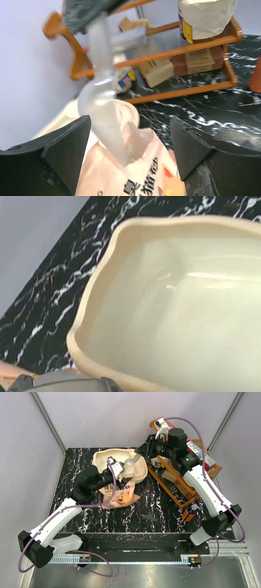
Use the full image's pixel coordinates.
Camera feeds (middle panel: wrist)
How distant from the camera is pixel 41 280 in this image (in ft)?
2.640

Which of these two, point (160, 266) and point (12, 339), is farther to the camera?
point (12, 339)

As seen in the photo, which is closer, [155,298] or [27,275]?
[155,298]

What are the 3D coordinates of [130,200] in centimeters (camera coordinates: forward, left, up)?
(81.3, 0.3, 19.0)

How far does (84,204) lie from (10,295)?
0.264m

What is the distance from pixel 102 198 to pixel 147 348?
1.286 ft

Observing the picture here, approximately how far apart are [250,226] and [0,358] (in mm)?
519

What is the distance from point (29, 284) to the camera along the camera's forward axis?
0.815m

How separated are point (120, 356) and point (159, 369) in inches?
2.72

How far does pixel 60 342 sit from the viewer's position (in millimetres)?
698

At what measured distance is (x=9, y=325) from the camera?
2.551 feet

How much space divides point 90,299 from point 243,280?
0.237 metres

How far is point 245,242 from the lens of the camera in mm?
553

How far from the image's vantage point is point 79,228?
0.837 m

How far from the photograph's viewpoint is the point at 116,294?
61.5 centimetres

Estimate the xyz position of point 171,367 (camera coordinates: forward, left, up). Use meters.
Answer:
(0.582, -0.061, -0.111)

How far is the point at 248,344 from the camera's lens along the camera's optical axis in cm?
55.4

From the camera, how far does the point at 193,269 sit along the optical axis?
644mm

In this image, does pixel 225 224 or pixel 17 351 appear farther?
pixel 17 351

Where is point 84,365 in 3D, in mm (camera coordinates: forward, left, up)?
(469, 58, -89)

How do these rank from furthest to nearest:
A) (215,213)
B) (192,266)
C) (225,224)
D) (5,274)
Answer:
(5,274), (215,213), (192,266), (225,224)

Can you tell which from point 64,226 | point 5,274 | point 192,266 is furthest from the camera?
point 64,226

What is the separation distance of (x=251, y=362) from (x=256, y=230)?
175 millimetres
